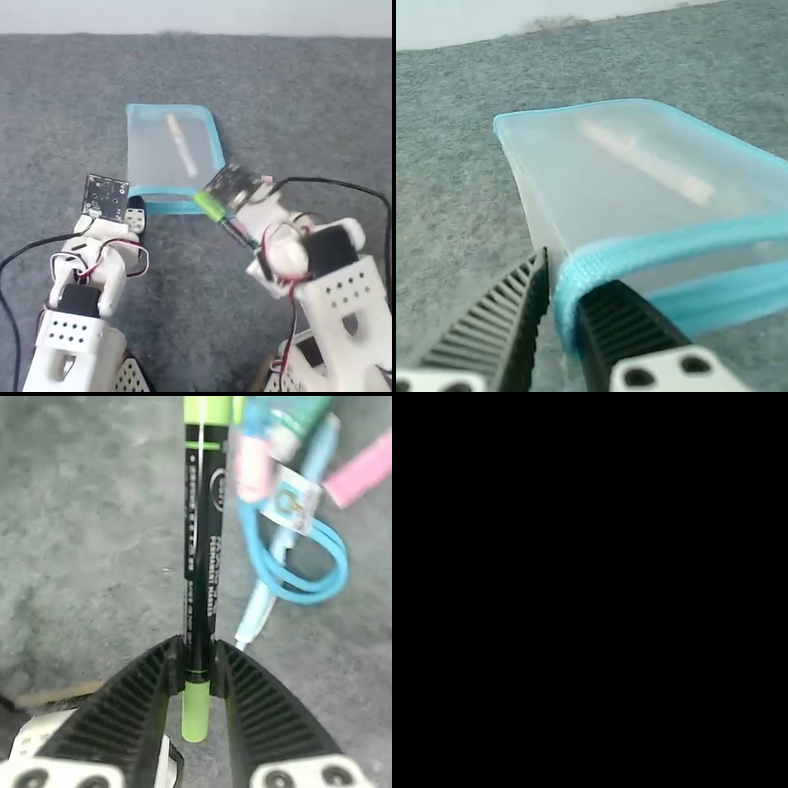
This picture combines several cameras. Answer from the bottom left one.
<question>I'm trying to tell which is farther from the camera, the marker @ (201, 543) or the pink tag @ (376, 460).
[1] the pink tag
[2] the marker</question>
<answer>1</answer>
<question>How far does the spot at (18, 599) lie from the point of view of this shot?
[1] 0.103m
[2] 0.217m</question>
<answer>2</answer>
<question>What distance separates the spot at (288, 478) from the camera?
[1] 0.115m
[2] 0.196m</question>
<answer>2</answer>
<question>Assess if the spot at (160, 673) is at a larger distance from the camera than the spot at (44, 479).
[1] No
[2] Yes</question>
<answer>1</answer>
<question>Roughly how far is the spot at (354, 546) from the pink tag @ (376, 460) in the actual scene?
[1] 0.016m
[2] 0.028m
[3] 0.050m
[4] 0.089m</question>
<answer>3</answer>
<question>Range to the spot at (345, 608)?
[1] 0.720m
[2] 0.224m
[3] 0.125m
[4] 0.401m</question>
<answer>2</answer>
